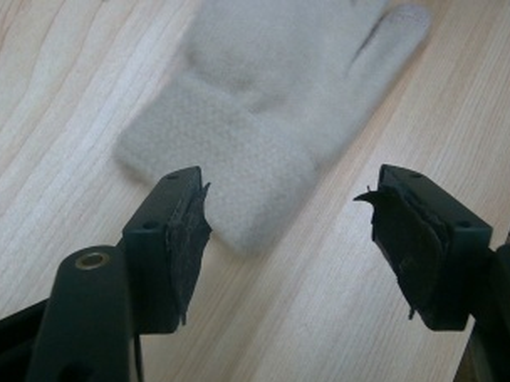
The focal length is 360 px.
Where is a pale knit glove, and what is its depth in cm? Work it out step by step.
Pixel: (257, 114)
Edge pixels: (187, 34), (348, 142)
Size in pixels = √((348 − 187)² + (142 − 34)²) = 194 px
True size ≈ 8.7 cm
Depth = focal length × true size / size in pixels = 360 × 8.7 / 194 = 16.1 cm
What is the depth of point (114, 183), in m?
0.155
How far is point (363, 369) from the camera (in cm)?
15.6
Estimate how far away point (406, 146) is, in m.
0.183
